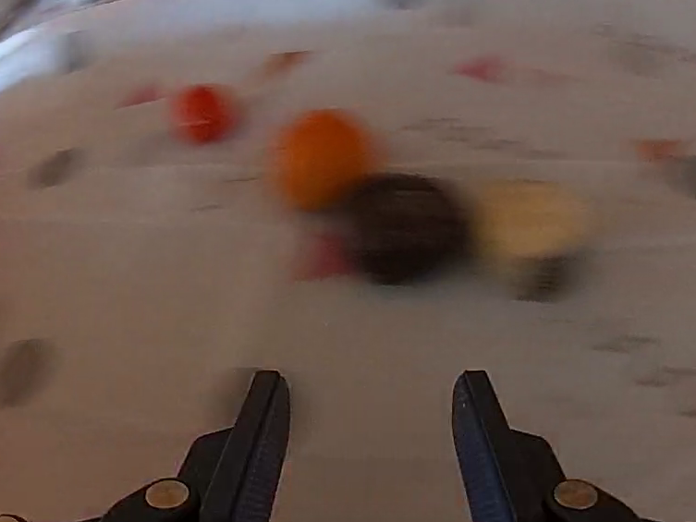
distance camera the red tomato at <204, 113>
Round it. Use a full sentence.
From the look of it, the red tomato at <204, 113> is 25cm from the camera.

Give me the width of the orange at <323, 154>, please. Round it. Use a full sentence.
The span of the orange at <323, 154> from edge to edge is 4cm.

what depth is the orange at <323, 154> at
Round it. Use a full sentence.
The distance from the camera to the orange at <323, 154> is 20cm.

